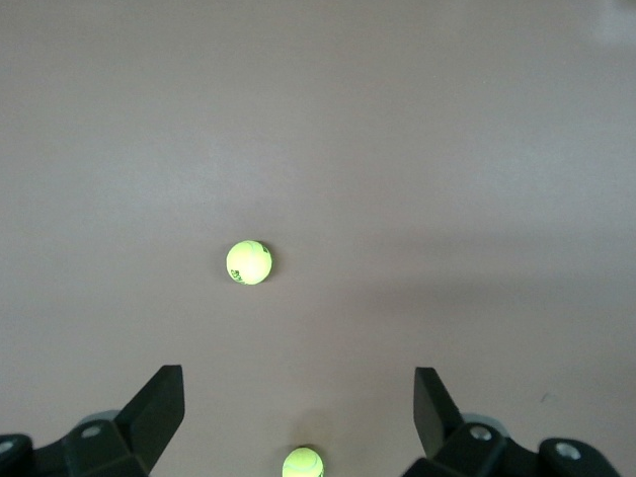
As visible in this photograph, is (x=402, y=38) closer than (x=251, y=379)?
Yes

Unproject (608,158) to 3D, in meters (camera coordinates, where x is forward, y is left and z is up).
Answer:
(0.619, -0.466, 0.129)

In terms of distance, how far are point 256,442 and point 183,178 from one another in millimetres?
460

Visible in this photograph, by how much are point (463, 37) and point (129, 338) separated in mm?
724

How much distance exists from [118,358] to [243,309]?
0.23 metres

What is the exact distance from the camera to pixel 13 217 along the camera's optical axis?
63.6 cm

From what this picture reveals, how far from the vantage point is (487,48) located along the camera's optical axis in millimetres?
605

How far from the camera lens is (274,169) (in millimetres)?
626

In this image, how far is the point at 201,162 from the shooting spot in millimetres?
626

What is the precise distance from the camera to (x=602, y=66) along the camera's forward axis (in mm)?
606

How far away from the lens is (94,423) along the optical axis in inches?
4.36

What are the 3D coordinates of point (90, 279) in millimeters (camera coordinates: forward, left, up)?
(645, 373, -66)

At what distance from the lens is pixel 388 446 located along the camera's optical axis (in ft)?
2.19

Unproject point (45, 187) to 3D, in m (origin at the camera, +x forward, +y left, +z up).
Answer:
(0.631, 0.438, 0.081)

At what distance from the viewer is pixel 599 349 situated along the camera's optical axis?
2.124 feet

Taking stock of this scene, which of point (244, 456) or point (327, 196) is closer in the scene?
point (327, 196)

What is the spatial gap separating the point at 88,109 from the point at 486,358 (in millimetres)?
761

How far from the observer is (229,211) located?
2.075ft

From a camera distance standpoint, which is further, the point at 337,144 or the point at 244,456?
the point at 244,456

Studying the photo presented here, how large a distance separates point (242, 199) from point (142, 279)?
0.21m

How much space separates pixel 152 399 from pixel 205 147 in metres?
0.55
